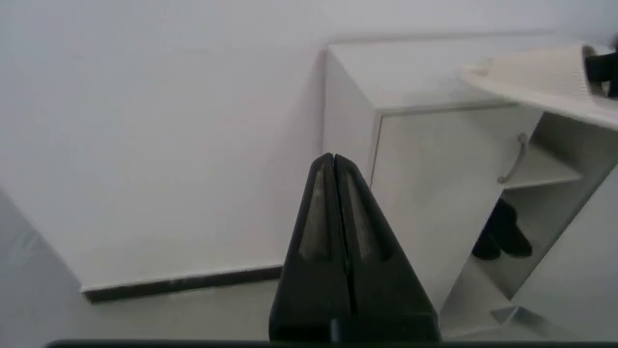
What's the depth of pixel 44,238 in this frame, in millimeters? 756mm
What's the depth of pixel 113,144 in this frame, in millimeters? 649mm
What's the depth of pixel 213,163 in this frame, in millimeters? 727mm
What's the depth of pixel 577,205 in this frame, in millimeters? 669mm
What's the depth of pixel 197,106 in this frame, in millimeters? 637mm
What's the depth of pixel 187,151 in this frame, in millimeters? 692mm
